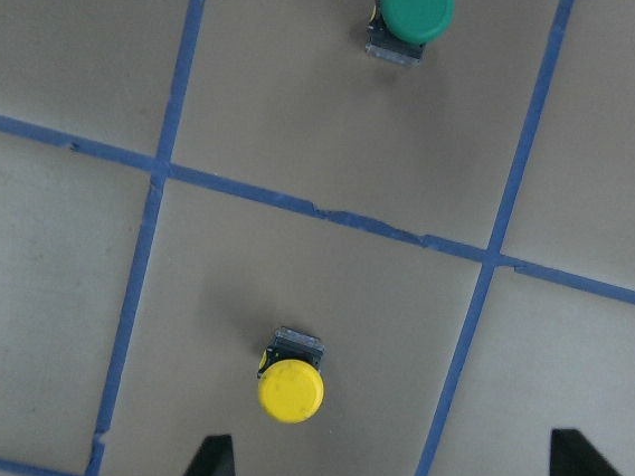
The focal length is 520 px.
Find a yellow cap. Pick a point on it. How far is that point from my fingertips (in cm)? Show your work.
Where the fingertips would meet: at (388, 443), depth ~ 16.0 cm
Yellow cap: at (292, 384), depth ~ 30.0 cm
Ahead = object depth - fingertip depth = 30.0 - 16.0 = 14.0 cm
Right of the fingertips ~ -4.5 cm
Down from the fingertips ~ 1.7 cm
Straight-line distance = sqrt(ahead**2 + right**2 + down**2) = sqrt(14.0**2 + (-4.5)**2 + 1.7**2) = 14.8 cm
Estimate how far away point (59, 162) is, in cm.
34.4
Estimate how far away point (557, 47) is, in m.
0.354
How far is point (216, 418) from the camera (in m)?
0.381
